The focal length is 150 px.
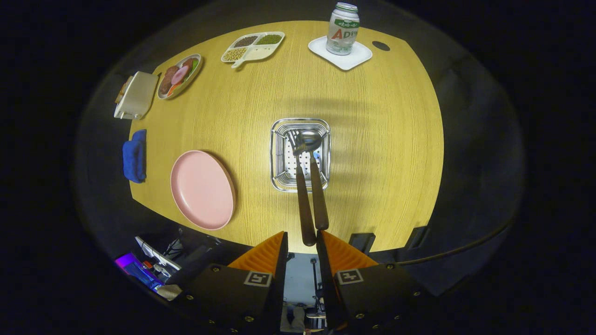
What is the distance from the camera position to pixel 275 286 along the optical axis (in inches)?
2.41

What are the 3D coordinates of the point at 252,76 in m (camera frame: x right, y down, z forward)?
(-0.113, -0.261, 0.271)

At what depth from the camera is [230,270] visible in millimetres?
66

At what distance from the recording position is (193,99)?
0.288m

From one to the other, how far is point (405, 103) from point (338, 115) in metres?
0.171

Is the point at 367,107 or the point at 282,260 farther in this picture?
the point at 367,107

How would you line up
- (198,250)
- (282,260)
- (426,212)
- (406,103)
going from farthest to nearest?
(198,250), (426,212), (406,103), (282,260)

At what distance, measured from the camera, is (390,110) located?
0.838ft

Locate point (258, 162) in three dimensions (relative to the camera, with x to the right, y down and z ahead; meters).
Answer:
(-0.086, -0.027, 0.301)

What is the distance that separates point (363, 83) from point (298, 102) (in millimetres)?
152

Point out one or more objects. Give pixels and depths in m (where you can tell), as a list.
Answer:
- dark-handled fork [302,204]
- square wire cutlery holder [278,158]
- round pink plate [202,190]: 0.317 m

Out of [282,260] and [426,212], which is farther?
[426,212]

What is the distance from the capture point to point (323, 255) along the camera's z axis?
0.099m

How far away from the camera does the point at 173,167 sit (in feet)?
0.940

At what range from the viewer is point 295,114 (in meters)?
0.280

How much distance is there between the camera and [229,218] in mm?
297

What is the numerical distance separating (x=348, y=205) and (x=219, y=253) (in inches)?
25.19
